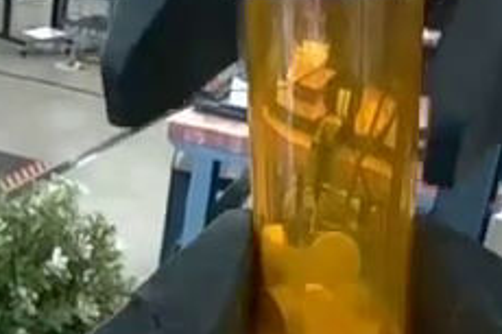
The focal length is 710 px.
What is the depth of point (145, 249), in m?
2.746
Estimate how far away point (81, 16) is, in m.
5.554
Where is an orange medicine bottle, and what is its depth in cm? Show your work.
Pixel: (332, 171)
Edge pixels: (249, 176), (417, 176)
Apparent size = 417 − 249 = 168 px
Real size ≈ 2.2 cm
Depth = focal length × real size / apparent size = 710 × 2.2 / 168 = 9.3 cm
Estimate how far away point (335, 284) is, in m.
0.090
